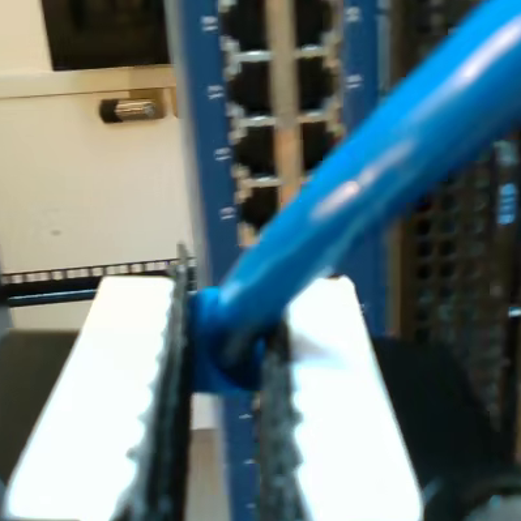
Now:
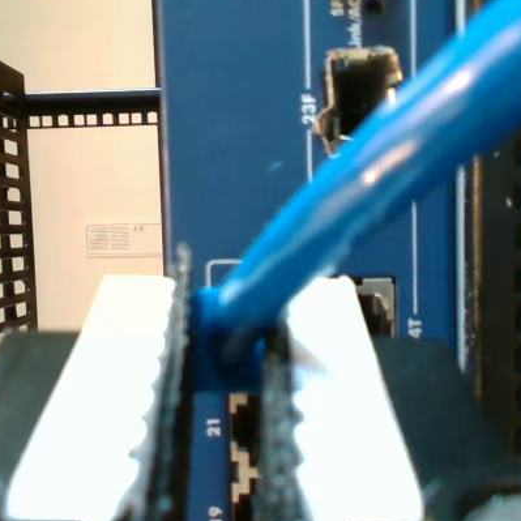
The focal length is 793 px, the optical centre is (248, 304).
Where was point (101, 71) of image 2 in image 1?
out of view
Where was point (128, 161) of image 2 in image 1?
out of view
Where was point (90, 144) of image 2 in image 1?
out of view
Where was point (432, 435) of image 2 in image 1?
on the gripper
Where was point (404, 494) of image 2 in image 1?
on the gripper
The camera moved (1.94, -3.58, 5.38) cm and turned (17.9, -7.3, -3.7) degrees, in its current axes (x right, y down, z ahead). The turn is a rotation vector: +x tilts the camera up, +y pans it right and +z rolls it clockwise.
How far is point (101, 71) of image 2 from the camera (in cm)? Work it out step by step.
Same point in image 1: out of view, so can't triangulate
Depth: about 255.9 cm
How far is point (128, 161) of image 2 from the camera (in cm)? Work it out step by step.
Same point in image 1: out of view, so can't triangulate
Depth: about 232.6 cm
